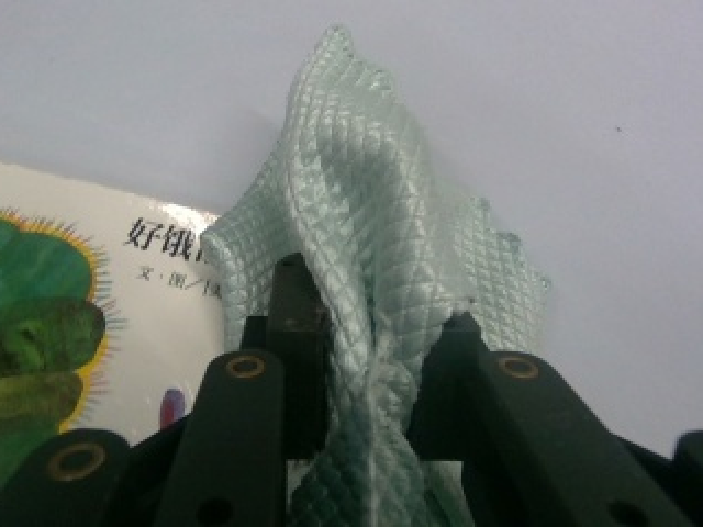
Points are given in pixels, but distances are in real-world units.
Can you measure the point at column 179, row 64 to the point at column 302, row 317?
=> approximately 11.9 cm
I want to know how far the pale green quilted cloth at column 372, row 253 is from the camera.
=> approximately 8.6 cm
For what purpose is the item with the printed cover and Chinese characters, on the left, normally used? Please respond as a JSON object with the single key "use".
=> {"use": "reading"}
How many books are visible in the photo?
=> One book
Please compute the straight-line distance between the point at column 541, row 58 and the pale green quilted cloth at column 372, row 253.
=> approximately 13.0 cm
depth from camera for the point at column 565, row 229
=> approximately 14.7 cm
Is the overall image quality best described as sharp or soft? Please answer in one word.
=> Soft
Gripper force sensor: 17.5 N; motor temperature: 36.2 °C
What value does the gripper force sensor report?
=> The gripper force sensor reports 17.5 N.
